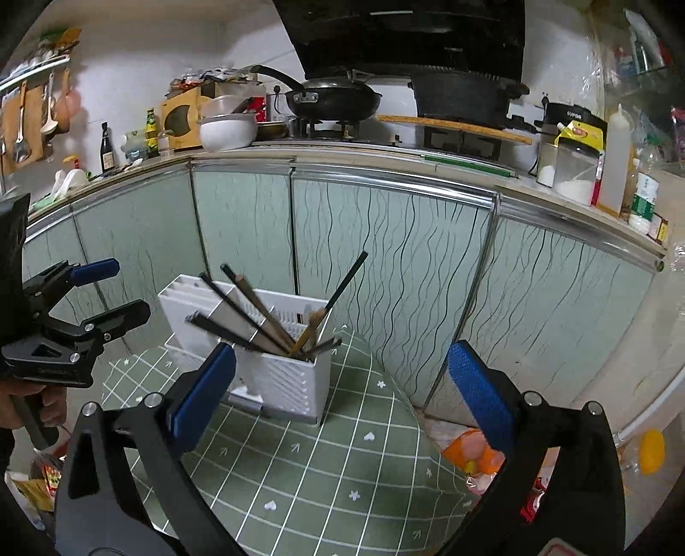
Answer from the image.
Q: Compare the depth of pixel <217, 194> and pixel <499, 351>. Which is farther?
A: Pixel <217, 194>
Q: Estimate depth: pixel <347, 478>. [metres] Roughly is fine.
A: 0.27 meters
Q: Depth reading at pixel <331, 102> in metres? Roughly is fine.
A: 0.65 meters
Q: Identify the one closer to the camera: pixel <143, 106> or pixel <532, 217>.
A: Pixel <532, 217>
